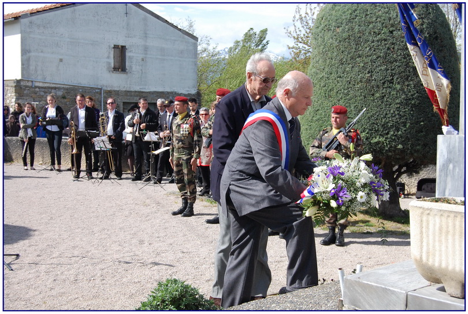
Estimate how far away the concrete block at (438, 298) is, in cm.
335.7
